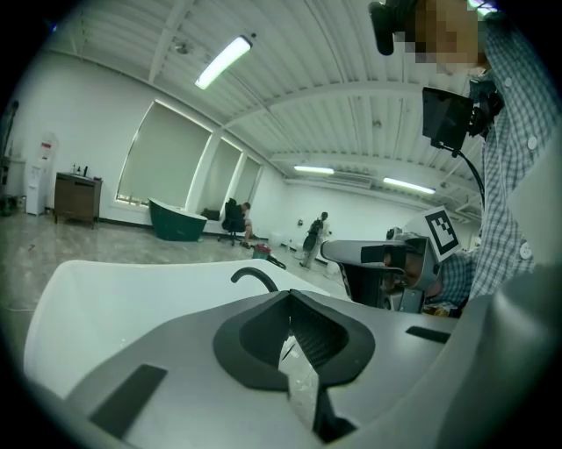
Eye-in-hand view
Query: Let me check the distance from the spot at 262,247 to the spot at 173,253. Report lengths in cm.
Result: 148.7 cm.
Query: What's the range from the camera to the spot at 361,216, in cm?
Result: 374.1 cm.
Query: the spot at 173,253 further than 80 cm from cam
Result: Yes.
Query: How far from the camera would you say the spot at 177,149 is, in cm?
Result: 223.3 cm.
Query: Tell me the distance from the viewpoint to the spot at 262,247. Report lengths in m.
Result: 2.334 m.
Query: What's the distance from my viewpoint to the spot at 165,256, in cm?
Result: 153.9 cm.
